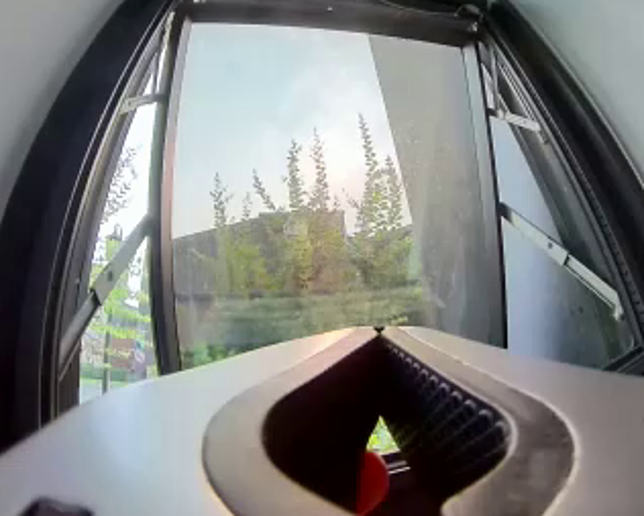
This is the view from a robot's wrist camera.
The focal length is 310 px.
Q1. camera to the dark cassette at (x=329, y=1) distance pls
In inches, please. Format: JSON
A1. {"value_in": 18.8}

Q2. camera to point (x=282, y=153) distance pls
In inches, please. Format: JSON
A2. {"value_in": 22.3}

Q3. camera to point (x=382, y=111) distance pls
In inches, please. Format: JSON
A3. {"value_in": 22.8}

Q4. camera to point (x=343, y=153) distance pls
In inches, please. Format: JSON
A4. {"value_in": 22.7}

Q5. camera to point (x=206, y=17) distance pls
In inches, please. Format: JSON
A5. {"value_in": 20.0}

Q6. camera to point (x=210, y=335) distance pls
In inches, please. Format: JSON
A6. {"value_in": 22.9}

